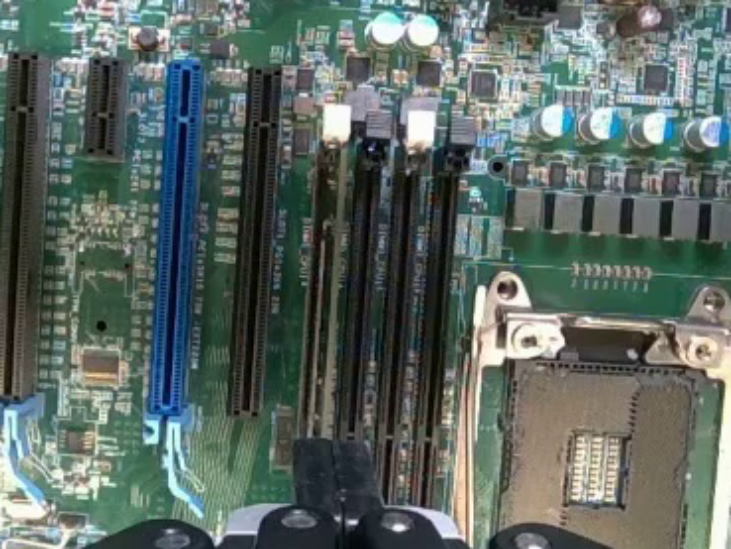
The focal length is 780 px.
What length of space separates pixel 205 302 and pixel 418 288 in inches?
2.24

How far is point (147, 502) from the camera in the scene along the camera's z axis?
0.678ft

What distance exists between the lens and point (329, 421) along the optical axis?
209 millimetres

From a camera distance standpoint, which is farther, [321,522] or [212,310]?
[212,310]

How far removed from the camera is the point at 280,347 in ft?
0.68

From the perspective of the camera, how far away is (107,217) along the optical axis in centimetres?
19.9

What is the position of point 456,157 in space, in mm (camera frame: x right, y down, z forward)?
(22, -29, 196)

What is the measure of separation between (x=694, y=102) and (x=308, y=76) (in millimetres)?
103

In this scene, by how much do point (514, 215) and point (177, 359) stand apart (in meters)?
0.10

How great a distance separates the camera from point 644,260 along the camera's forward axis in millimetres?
220

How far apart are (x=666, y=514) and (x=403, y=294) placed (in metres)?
0.10

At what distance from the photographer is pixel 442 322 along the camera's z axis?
211 mm

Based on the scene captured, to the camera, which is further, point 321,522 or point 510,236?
point 510,236

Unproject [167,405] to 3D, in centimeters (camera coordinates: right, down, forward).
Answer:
(-5.1, 3.4, 19.9)

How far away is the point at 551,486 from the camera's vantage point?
22.0 centimetres

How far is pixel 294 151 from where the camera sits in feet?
0.67

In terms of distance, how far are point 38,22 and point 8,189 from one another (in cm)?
4.5

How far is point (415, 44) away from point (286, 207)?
5.3cm

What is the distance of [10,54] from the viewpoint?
18.4 cm

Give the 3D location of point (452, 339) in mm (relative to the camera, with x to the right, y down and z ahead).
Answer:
(23, 17, 214)
